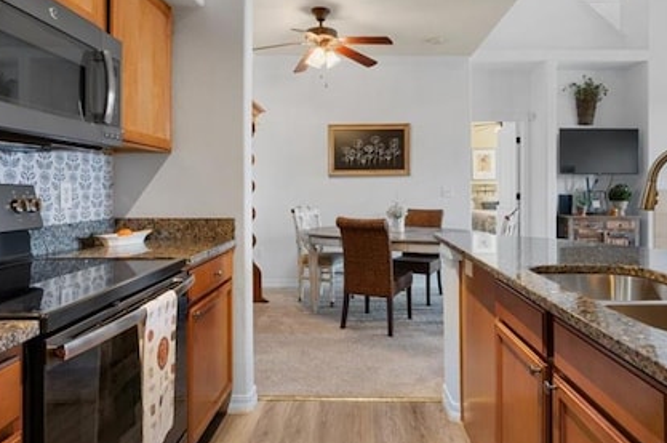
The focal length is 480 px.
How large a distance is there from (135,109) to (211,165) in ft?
1.59

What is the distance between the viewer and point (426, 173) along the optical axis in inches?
221

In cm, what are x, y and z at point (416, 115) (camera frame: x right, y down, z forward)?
(99, -125, 558)

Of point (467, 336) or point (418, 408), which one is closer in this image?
point (467, 336)

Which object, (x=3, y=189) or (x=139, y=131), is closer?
(x=3, y=189)

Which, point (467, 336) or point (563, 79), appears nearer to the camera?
point (467, 336)

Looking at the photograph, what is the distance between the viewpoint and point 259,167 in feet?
18.9

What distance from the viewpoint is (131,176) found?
8.35ft

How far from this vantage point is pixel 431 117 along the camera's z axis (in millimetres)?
5567

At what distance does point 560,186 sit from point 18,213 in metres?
5.69

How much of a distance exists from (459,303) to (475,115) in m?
4.55

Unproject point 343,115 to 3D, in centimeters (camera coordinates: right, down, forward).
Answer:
(13, -126, 566)

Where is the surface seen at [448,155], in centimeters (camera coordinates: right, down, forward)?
(137, -78, 558)

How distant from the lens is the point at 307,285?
17.8 ft

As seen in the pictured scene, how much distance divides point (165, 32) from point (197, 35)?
16cm

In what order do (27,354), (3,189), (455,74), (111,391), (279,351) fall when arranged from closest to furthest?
(27,354) → (111,391) → (3,189) → (279,351) → (455,74)

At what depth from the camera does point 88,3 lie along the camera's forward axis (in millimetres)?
1816

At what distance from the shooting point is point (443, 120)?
18.2 feet

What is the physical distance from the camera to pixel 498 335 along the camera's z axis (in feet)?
5.38

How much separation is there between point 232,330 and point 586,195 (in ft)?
16.1

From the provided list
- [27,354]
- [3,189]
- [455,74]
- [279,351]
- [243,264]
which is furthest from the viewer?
[455,74]

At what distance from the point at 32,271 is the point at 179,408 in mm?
676

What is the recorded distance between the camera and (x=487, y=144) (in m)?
8.81
